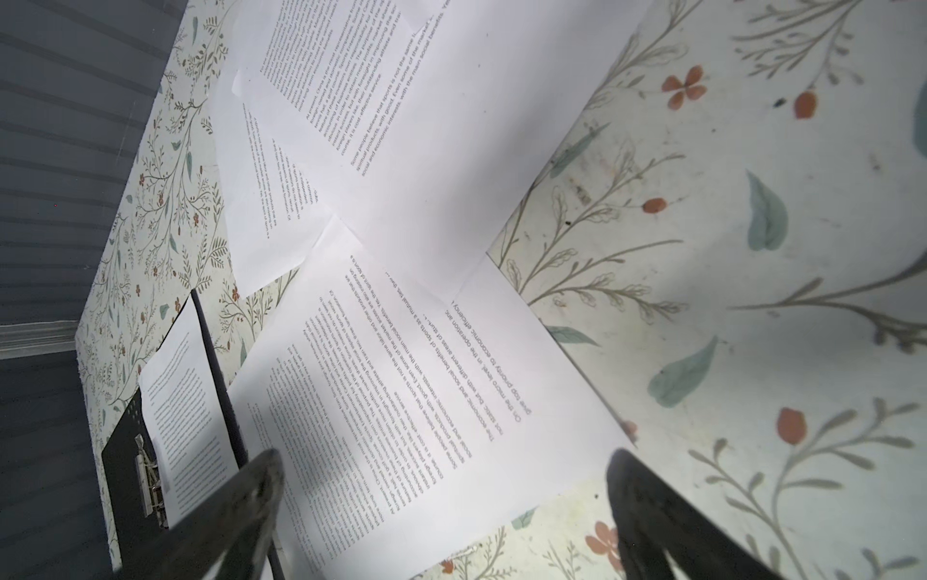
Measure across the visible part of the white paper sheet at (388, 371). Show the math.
Physical span ≈ 20.7 cm
Opposite edges: (319, 239), (477, 539)
Span in pixels = √((477 - 319)² + (539 - 239)²) = 339 px
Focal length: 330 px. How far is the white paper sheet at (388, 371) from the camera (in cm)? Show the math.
Depth = focal length × physical span / span in pixels = 330 × 20.7 / 339 = 20.2 cm
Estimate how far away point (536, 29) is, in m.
0.154
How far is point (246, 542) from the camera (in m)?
0.079
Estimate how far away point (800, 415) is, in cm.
10.9
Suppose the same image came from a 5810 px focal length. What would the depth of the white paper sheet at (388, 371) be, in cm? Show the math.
Depth = focal length × physical span / span in pixels = 5810 × 20.7 / 339 = 354.8 cm
